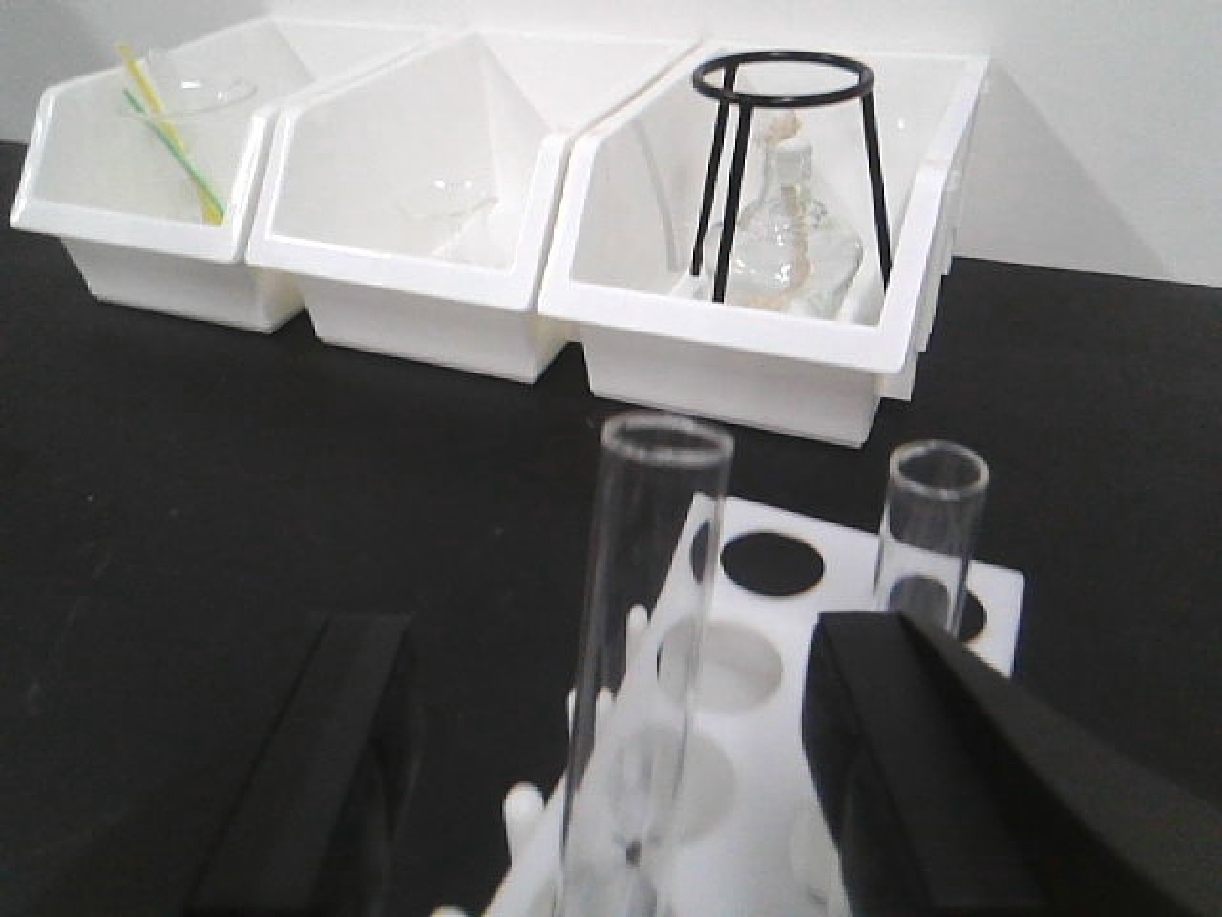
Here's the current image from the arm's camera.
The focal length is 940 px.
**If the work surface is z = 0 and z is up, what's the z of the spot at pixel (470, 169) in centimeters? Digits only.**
4.1

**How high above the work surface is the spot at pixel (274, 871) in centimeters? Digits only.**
17.6

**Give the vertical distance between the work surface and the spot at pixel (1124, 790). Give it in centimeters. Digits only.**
17.6

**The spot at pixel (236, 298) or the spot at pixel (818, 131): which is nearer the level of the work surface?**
spot at pixel (236, 298)

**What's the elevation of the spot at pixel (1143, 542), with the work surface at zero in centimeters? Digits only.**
0.0

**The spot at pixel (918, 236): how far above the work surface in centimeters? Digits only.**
9.4

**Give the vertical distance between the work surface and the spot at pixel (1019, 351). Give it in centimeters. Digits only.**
0.0

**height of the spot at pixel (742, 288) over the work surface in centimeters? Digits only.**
4.0

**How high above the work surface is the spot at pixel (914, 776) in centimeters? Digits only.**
16.9

